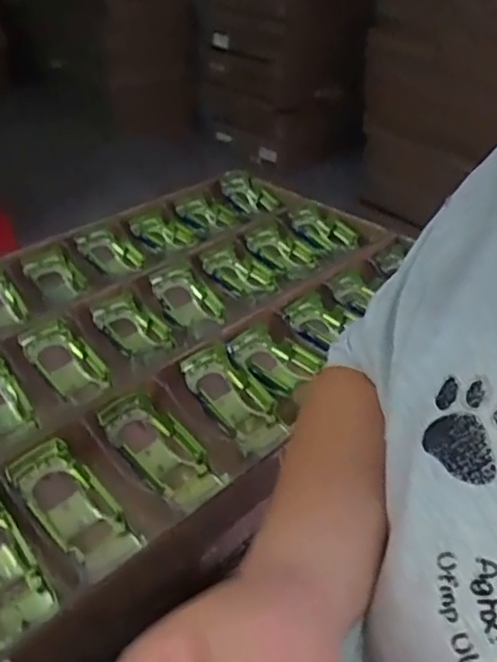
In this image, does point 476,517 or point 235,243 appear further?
point 235,243

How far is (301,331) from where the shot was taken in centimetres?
68.8

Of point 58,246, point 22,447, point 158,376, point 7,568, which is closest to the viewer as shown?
point 7,568

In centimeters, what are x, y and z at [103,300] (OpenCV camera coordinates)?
(-16.4, -3.4, 70.4)

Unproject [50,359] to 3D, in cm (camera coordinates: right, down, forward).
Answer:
(-20.5, 2.9, 64.2)

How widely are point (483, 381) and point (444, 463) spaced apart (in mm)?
38

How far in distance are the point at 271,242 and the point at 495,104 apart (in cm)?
131.2

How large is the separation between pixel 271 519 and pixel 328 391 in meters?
0.10

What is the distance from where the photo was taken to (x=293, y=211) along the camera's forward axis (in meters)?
0.87

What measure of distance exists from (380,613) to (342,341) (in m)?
0.19

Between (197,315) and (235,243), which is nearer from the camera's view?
(197,315)

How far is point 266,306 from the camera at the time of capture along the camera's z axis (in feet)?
2.28

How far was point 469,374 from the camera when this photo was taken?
0.26m

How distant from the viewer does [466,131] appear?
188.1cm

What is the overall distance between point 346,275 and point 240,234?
6.09 inches

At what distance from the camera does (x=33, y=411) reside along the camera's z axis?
1.853 ft

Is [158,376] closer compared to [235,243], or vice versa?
[158,376]

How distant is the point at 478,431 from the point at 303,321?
475 mm

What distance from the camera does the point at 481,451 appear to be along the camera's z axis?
247 millimetres

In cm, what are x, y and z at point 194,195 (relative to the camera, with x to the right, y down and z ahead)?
(-8.1, -20.1, 93.3)

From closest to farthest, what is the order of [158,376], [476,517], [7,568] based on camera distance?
[476,517]
[7,568]
[158,376]

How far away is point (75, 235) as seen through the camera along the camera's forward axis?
80.5 cm

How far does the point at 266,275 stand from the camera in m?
0.77
